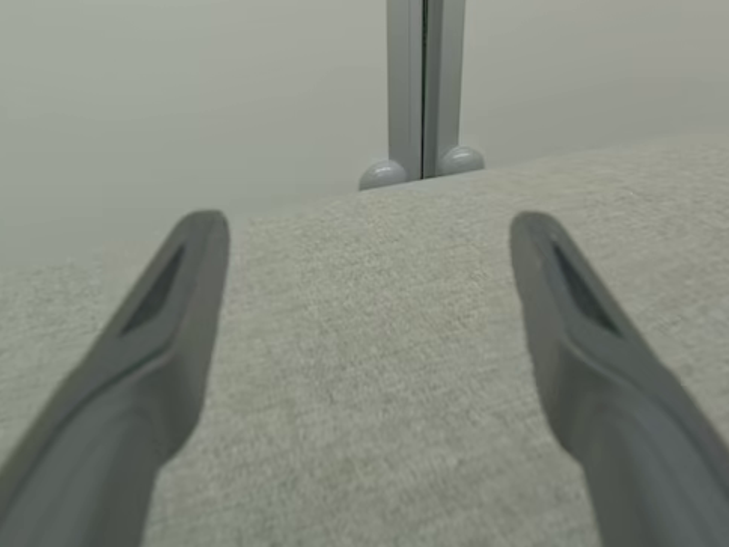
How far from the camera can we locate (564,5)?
562 millimetres

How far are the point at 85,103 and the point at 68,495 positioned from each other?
18.37 inches

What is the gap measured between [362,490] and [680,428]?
0.292 ft

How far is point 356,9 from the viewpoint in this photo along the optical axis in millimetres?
508

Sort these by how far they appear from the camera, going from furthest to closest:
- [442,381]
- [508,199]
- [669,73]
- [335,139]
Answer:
[669,73] > [335,139] > [508,199] > [442,381]

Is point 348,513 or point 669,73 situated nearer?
point 348,513

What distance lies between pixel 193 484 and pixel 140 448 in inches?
3.33

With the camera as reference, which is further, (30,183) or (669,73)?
(669,73)

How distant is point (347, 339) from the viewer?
19.7 centimetres

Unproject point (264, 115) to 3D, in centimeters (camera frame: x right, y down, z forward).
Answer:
(-7.3, -11.5, 52.7)

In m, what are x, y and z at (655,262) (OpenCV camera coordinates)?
(0.087, -0.003, 0.217)

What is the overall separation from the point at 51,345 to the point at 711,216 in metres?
0.213

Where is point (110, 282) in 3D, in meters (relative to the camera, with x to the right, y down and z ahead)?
(-0.086, 0.003, 0.253)

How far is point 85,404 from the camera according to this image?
74 mm

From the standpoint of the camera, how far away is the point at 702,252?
222 millimetres

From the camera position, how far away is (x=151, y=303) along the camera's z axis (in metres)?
0.086

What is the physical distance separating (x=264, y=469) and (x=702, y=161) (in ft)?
0.747

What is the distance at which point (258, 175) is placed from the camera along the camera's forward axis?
55.1 centimetres

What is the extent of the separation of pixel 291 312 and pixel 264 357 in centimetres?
2.1

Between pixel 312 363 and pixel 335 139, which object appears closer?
pixel 312 363

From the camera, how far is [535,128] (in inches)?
24.27

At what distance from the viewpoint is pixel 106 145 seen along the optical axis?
0.503 m

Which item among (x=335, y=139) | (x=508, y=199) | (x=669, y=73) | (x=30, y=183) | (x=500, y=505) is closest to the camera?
(x=500, y=505)
